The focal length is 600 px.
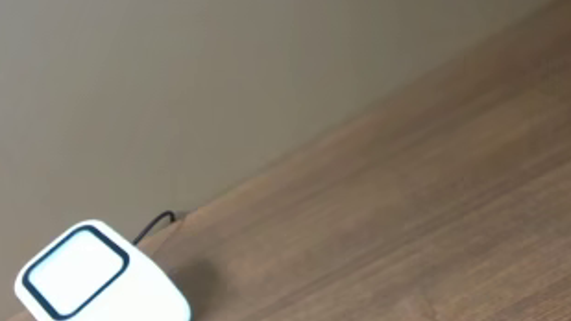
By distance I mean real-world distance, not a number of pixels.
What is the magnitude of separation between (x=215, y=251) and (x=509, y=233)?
0.271m

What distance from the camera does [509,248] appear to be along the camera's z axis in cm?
36.2

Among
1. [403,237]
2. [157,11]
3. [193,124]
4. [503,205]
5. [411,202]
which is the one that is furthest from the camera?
[193,124]

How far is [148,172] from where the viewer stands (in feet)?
2.065

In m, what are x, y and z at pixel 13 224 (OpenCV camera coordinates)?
(-0.288, 0.067, 0.630)

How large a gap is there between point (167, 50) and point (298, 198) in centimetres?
19.3

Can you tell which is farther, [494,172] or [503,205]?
[494,172]

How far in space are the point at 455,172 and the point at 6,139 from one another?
43.0 cm

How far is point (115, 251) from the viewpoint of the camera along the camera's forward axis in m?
0.474

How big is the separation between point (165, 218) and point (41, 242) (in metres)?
0.135

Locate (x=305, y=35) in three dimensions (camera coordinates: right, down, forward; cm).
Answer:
(2.0, -12.4, 59.7)

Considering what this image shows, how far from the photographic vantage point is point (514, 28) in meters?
0.612

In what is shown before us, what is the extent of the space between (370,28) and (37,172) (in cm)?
36.9

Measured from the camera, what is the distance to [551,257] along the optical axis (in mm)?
340

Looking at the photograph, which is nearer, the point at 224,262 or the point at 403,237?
the point at 403,237

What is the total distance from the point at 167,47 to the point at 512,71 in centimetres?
32.4

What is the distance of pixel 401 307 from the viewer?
1.207 feet

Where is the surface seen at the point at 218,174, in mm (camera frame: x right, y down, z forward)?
(-72, 15, 643)

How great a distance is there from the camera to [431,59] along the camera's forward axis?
62.8 cm

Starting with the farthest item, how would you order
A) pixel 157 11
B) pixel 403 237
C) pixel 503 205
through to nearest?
pixel 157 11
pixel 403 237
pixel 503 205

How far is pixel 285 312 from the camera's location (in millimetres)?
421

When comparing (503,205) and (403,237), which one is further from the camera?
(403,237)

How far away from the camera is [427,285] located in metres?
0.372
